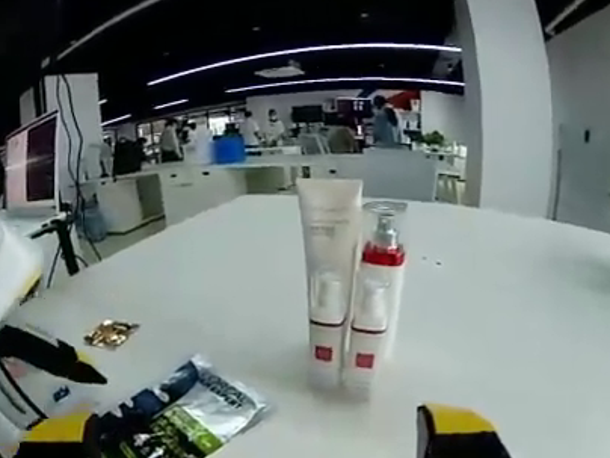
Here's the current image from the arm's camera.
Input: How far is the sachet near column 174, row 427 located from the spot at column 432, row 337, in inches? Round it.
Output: 12 in.
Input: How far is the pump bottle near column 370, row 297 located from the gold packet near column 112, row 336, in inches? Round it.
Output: 13 in.
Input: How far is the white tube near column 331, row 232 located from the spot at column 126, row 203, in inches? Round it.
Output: 149 in.
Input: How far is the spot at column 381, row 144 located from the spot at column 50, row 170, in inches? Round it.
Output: 152 in.
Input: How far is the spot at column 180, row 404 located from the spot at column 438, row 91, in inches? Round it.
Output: 253 in.
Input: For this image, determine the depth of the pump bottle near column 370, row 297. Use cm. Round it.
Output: 24 cm.
